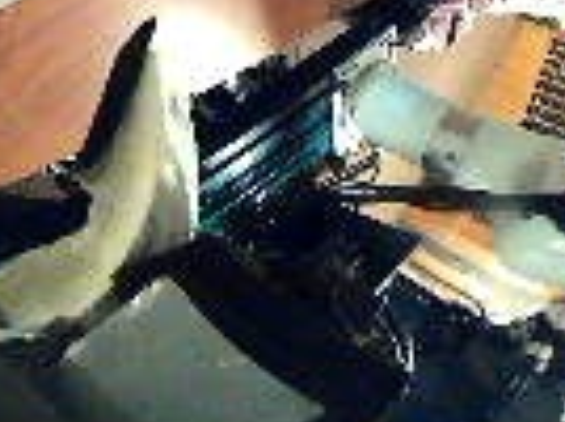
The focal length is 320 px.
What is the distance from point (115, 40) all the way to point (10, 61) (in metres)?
0.05

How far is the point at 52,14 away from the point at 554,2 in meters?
1.31

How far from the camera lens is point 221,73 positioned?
184mm

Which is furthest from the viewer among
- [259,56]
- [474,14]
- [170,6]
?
[474,14]

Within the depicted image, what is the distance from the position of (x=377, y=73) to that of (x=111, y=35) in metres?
0.34

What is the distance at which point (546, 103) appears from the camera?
411.7 centimetres

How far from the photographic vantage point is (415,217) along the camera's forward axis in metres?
4.74

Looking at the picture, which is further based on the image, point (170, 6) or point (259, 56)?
point (259, 56)

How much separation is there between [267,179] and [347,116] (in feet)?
0.42

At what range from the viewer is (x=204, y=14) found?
0.15 meters

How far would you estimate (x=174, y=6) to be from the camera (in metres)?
0.13

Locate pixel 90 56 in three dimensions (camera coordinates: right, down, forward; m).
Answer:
(-0.092, -0.058, 0.130)

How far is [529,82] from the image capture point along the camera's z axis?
404.9 centimetres

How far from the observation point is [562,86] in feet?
12.92

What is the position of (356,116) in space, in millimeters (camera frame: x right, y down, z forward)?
(95, -115, 412)

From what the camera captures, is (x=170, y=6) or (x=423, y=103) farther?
(x=423, y=103)

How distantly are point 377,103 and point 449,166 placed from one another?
0.378 feet

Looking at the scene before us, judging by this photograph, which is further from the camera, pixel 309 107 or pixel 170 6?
pixel 309 107

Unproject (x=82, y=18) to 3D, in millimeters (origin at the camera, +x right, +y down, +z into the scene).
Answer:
(-92, -69, 113)

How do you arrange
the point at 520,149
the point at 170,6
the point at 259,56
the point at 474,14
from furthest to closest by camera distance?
the point at 474,14, the point at 520,149, the point at 259,56, the point at 170,6

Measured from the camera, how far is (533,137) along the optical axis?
0.33 m

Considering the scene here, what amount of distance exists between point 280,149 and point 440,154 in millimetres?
180

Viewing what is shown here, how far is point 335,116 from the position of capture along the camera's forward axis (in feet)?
1.32
